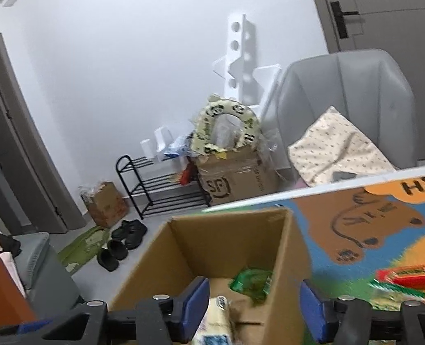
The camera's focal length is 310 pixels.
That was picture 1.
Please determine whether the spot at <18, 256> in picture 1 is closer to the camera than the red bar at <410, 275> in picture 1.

no

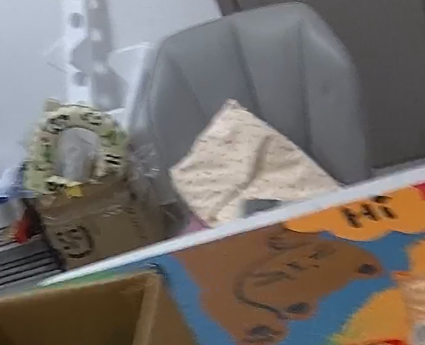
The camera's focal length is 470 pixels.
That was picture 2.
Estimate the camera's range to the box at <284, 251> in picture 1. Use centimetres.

24.3 cm

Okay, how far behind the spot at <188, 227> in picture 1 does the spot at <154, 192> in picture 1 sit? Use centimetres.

203.8 cm

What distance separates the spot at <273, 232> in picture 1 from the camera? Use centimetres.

31.2 cm

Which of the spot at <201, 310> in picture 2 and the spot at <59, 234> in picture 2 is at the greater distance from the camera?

the spot at <59, 234> in picture 2

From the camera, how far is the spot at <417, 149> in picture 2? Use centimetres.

198.8 cm

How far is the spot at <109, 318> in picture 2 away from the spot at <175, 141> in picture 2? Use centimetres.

72.6 cm

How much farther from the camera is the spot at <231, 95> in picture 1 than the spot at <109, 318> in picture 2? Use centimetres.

146.3 cm

